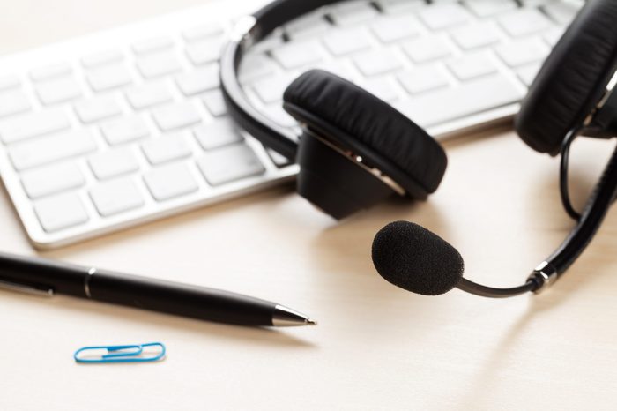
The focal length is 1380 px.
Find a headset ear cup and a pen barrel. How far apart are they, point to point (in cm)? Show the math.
Headset ear cup: at (366, 131), depth ≈ 44.6 cm
Pen barrel: at (180, 298), depth ≈ 44.2 cm
Gap across the image ≈ 8.0 cm
Depth gap = 44.6 − 44.2 = 0.4 cm
Total distance = √(gap across the image² + depth gap²) = √(8.0² + 0.4²) = 8.0 cm
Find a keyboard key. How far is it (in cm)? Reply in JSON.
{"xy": [462, 100], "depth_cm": 51.7}
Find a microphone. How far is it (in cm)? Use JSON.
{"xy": [428, 264], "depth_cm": 40.5}
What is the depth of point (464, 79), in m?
0.525
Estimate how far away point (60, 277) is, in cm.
45.0
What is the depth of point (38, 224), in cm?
46.8
